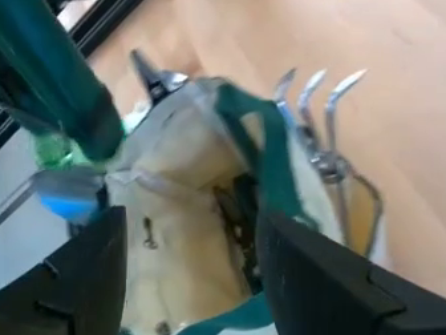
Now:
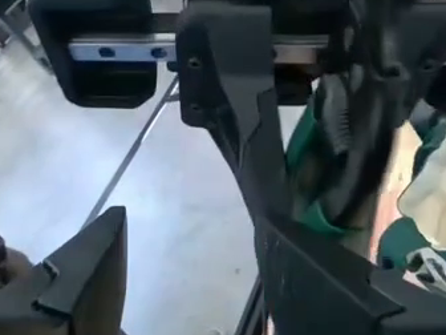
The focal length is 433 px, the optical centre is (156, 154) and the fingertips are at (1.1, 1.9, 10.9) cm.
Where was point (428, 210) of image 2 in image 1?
[141, 302]
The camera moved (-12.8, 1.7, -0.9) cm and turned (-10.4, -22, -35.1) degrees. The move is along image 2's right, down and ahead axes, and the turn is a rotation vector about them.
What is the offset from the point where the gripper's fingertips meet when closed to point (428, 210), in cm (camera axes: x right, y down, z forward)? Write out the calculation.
Same point in image 1: (141, 302)
Lens distortion: small
Corrected for the turn = (141, 302) rotated by (10.4, 22, 35.1) degrees = (240, 240)
Disparity in x = 240 - 428 = -188 px
Pixels from centre = 240 - 156 = 84 px
Depth = (focal length · move right - pixels from centre · move ahead) / disparity = (433 · (-12.8) - 84 · (-0.9)) / (-188) = (-5542.4 - (-75.6)) / (-188) = -5466.8 / (-188) = 29.1 cm
Right of the camera ≈ 18.5 cm
Down from the camera ≈ 3.8 cm
Offset = (right, down, depth) - fingertips = (18.5, 3.8, 29.1) - (1.1, 1.9, 10.9) = (17.4, 1.9, 18.2) cm
Between the fingers? no
